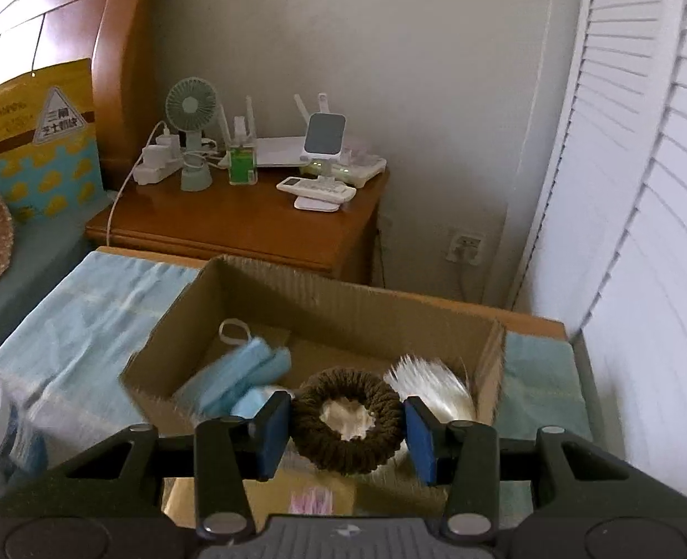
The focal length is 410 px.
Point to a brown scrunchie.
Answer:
(346, 427)

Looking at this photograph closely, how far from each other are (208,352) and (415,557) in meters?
0.297

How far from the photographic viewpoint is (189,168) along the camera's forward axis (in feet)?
2.373

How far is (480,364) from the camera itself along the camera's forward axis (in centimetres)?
29.4

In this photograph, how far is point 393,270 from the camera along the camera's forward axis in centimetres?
102.4

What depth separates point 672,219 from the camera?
24.2cm

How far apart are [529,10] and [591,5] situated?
0.134 metres

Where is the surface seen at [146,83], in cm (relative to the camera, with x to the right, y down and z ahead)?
(-42.6, -43.4, 75.8)

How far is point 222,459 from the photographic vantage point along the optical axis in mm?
74

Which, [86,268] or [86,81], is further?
[86,81]

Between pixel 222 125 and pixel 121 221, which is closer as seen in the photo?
pixel 121 221

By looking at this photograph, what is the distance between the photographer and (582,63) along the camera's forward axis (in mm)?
576

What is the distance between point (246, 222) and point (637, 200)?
537 millimetres

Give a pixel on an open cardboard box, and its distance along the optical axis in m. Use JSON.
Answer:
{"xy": [341, 305], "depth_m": 0.311}

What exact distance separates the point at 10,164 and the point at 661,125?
989 mm

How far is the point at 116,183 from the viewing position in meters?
0.793

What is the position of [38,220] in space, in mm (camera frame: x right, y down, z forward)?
(-629, -135, 681)

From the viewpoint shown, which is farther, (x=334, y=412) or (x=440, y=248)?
(x=440, y=248)

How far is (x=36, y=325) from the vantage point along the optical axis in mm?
353
